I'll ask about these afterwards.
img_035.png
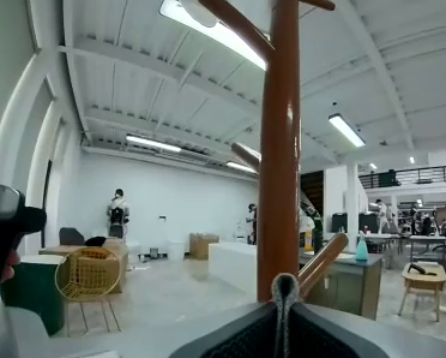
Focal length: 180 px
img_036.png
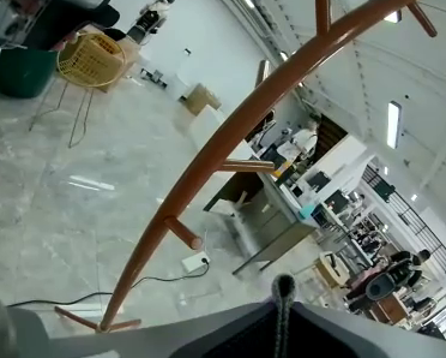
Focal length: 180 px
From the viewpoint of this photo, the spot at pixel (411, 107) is 1.64m away.
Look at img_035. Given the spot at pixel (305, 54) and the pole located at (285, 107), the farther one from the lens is the spot at pixel (305, 54).
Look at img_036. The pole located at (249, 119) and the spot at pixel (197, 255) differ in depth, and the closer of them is the pole located at (249, 119).
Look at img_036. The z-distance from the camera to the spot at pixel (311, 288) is 1.85m.
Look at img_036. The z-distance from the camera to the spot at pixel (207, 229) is 1.73m.
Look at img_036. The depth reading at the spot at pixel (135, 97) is 3.02m.
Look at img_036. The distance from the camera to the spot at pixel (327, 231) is 3.47m.
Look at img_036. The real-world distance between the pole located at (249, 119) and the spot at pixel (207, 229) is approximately 1.62m.
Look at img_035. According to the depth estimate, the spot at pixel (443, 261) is 1.32m from the camera.
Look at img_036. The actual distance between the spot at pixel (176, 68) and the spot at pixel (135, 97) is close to 1.88m.
